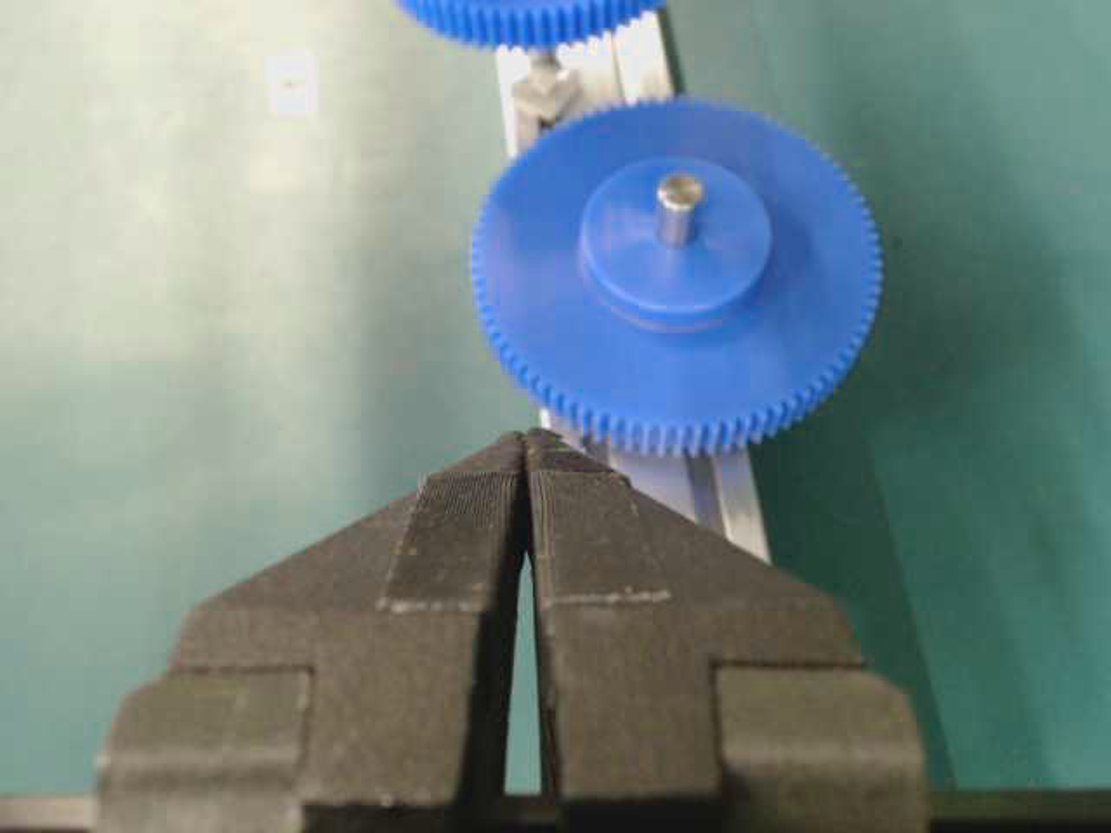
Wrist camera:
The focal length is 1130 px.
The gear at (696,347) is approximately 11.7 centimeters in width.
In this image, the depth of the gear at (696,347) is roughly 31.4 centimeters.
